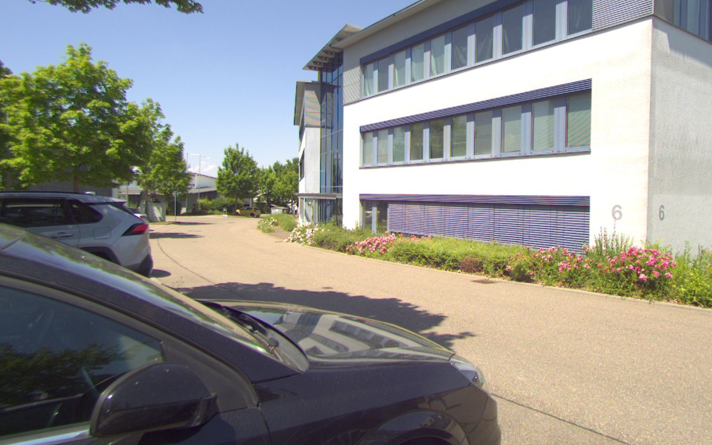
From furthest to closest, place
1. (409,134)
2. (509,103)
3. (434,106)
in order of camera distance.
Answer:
(409,134), (434,106), (509,103)

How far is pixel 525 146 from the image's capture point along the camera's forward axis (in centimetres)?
1503

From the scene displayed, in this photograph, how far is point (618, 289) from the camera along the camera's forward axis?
8703mm

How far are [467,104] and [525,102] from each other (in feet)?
8.20

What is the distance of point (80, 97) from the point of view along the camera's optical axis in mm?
22299

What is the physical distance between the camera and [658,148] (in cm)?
1172

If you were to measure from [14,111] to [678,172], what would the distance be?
25.5 metres

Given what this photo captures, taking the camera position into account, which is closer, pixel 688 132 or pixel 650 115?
pixel 650 115

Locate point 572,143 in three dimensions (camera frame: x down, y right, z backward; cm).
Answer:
(-226, 647, -1365)

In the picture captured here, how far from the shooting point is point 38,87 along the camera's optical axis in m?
21.0

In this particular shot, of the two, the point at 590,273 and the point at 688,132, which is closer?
the point at 590,273

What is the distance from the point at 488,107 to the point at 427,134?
334 cm

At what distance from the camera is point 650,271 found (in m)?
8.30

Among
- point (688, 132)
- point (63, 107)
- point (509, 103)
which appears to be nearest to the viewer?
point (688, 132)

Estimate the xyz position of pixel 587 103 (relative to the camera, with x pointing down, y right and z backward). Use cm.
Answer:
(-328, 669, -1317)

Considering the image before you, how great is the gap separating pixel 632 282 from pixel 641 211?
4172 mm

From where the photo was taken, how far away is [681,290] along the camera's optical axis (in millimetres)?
8098

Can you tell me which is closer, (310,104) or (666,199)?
(666,199)

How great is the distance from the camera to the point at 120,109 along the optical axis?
23334 mm

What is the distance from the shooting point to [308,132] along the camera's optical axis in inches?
1265

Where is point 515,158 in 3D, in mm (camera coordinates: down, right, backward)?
(-2021, 5265, -15188)

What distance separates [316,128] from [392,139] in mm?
12078

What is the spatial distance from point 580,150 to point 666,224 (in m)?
2.93
